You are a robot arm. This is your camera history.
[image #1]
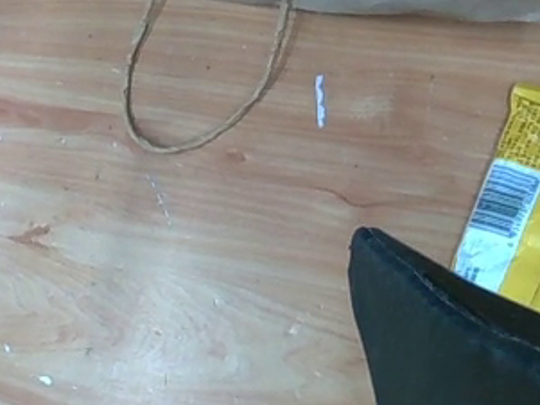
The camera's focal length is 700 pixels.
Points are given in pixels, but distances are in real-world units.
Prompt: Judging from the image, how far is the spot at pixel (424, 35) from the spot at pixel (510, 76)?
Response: 4.2 centimetres

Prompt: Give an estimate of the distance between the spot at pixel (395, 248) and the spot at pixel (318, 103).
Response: 20.8 centimetres

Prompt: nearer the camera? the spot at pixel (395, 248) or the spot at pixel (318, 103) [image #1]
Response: the spot at pixel (395, 248)

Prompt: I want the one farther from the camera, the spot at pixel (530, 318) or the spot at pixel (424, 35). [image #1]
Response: the spot at pixel (424, 35)

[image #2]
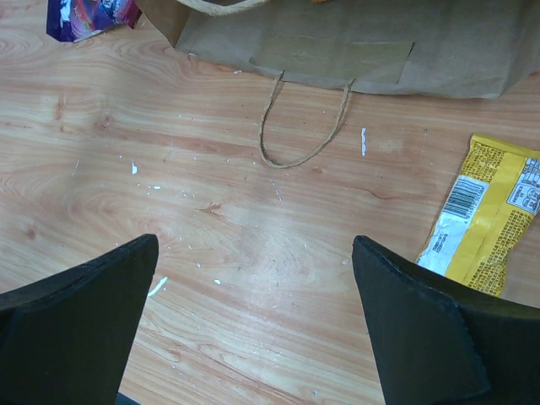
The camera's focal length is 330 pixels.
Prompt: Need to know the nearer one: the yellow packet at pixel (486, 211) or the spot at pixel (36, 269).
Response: the yellow packet at pixel (486, 211)

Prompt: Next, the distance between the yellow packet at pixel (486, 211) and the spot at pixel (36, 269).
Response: 47.8 centimetres

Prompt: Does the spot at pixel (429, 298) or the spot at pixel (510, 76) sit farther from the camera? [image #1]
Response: the spot at pixel (510, 76)

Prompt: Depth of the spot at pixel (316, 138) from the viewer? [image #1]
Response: 33.1 centimetres

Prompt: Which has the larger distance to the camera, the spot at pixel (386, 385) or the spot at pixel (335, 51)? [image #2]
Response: the spot at pixel (335, 51)

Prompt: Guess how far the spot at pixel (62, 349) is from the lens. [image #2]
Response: 8.2 centimetres

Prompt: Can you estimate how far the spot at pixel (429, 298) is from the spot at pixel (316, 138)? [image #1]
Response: 22.5 centimetres

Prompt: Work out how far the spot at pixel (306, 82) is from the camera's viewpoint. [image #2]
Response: 31.6 centimetres

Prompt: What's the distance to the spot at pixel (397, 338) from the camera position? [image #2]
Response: 10.0 centimetres

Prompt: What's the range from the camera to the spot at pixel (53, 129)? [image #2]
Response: 43.7 centimetres

